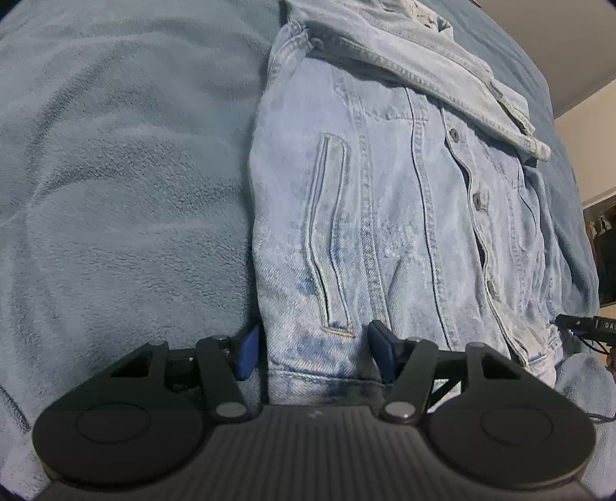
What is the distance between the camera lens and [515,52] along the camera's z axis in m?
0.54

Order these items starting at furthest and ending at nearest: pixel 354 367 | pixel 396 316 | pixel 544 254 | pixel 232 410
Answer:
pixel 544 254
pixel 396 316
pixel 354 367
pixel 232 410

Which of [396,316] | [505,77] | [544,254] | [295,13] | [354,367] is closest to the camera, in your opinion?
[354,367]

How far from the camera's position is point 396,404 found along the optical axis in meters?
0.06

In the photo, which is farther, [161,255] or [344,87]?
[344,87]

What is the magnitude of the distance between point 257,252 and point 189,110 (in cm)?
12.9

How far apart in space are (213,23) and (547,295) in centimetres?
52.9

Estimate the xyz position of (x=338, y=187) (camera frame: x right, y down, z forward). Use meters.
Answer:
(0.019, -0.051, 0.200)

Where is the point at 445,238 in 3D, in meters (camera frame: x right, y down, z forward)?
(0.115, -0.018, 0.228)

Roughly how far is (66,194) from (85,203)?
0.065 feet

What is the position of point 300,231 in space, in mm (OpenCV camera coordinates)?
(-7, -18, 182)

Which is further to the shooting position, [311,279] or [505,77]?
[505,77]

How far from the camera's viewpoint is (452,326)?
200mm

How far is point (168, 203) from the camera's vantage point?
16.4cm

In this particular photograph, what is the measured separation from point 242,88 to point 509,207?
1.097 feet

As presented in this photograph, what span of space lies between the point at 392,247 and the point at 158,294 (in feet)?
0.53

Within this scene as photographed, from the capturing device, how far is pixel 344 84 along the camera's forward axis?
24.3 centimetres

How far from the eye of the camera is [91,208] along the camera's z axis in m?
0.14

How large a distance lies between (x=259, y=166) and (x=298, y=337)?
0.343 feet

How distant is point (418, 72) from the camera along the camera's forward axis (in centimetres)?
27.9

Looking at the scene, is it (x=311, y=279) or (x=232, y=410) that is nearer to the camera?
(x=232, y=410)

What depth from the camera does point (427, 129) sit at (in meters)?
0.27

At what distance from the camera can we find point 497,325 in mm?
217
